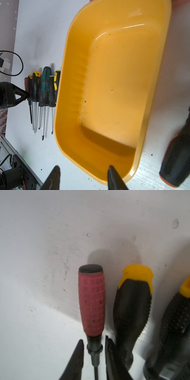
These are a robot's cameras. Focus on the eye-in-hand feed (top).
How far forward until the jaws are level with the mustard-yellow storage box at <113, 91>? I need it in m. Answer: 0.145 m
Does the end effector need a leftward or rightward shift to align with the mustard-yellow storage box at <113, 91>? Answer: Right
